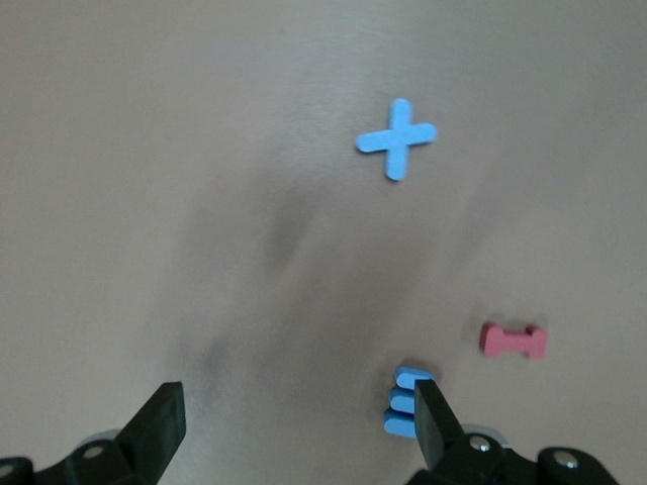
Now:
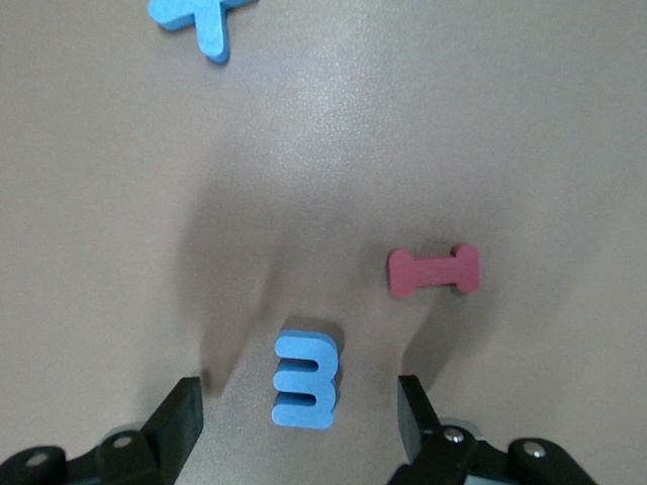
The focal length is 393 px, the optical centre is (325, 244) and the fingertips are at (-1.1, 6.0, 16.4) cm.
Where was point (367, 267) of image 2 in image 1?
[466, 332]
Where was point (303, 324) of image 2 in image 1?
[415, 365]
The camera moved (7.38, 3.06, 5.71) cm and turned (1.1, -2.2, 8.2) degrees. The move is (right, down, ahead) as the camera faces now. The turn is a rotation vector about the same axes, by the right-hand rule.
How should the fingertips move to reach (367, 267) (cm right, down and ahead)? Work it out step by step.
Same point in image 1: (466, 332)
Lens distortion: small
Without the rotation = (466, 332) rotated by (-1.1, 2.2, -8.2) degrees = (496, 319)
Shift in x = 496 − 367 = 129 px
Pixels from centre = 496 − 325 = 171 px
Depth = (focal length × move right − pixels from centre × move ahead) ÷ shift = (393 × 7.38 − 171 × 5.71) ÷ 129 = (2900.34 − 976.41) ÷ 129 = 1923.93 ÷ 129 = 14.9 cm
Right of the camera = (x − centre x) × depth ÷ focal length = (367 − 325) × 14.9 ÷ 393 = 1.6 cm
Down from the camera = (y − centre y) × depth ÷ focal length = (267 − 244) × 14.9 ÷ 393 = 0.9 cm
Offset = (right, down, depth) − fingertips = (1.6, 0.9, 14.9) − (-1.1, 6.0, 16.4) = (2.7, -5.1, -1.5) cm
Between the fingers? no
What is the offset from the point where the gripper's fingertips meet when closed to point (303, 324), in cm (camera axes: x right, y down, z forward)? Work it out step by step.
Same point in image 1: (415, 365)
Lens distortion: small
Without the rotation = (415, 365) rotated by (-1.1, 2.2, -8.2) degrees = (449, 359)
Shift in x = 449 − 303 = 146 px
Pixels from centre = 449 − 325 = 124 px
Depth = (focal length × move right − pixels from centre × move ahead) ÷ shift = (393 × 7.38 − 124 × 5.71) ÷ 146 = (2900.34 − 708.04) ÷ 146 = 2192.3 ÷ 146 = 15.0 cm
Right of the camera = (x − centre x) × depth ÷ focal length = (303 − 325) × 15.0 ÷ 393 = -0.8 cm
Down from the camera = (y − centre y) × depth ÷ focal length = (324 − 244) × 15.0 ÷ 393 = 3.1 cm
Offset = (right, down, depth) − fingertips = (-0.8, 3.1, 15.0) − (-1.1, 6.0, 16.4) = (0.3, -2.9, -1.4) cm
Between the fingers? no
